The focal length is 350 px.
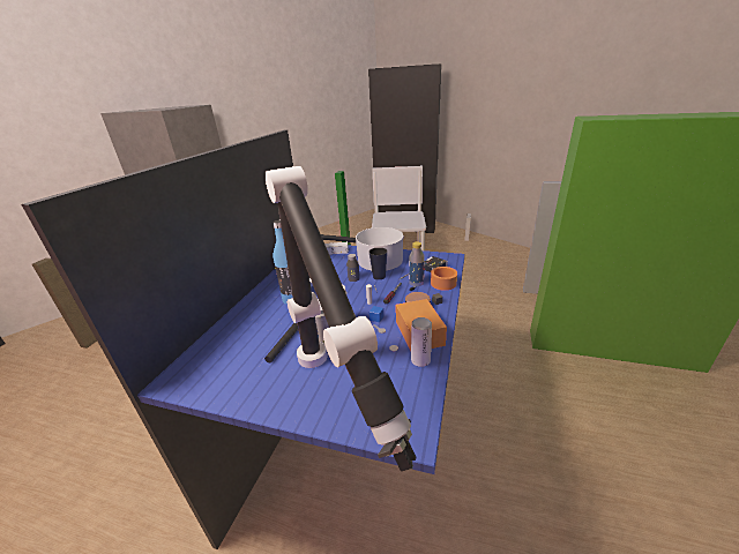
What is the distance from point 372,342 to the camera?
562 millimetres

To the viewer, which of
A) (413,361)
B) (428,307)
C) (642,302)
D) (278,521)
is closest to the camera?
(413,361)

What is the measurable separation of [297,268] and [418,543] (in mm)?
1167

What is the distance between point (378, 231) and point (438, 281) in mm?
418

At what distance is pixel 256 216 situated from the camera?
4.451 feet

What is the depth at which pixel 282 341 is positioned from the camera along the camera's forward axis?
1.049 metres

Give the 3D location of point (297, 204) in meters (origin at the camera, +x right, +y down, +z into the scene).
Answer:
(-0.139, -0.139, 0.677)

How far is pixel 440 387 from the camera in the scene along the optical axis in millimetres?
892

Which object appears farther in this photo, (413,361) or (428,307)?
(428,307)

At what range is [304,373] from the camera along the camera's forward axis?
37.83 inches

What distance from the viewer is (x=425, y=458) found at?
0.727 metres

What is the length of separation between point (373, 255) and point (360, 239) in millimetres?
235

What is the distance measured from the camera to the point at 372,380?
54.7 cm

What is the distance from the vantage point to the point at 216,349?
3.514 feet

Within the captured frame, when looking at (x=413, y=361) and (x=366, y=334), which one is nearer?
(x=366, y=334)

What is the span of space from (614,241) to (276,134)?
1669 millimetres

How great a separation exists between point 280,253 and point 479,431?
50.32 inches

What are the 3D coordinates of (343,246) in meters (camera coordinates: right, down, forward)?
(-0.118, -0.139, 1.596)

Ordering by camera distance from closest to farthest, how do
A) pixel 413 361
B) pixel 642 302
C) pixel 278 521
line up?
pixel 413 361 → pixel 278 521 → pixel 642 302

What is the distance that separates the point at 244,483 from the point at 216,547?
218 millimetres

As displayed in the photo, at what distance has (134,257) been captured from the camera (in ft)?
2.893

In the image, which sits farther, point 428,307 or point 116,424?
point 116,424

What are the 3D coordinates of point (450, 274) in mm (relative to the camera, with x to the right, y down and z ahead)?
(310, -11, 1337)
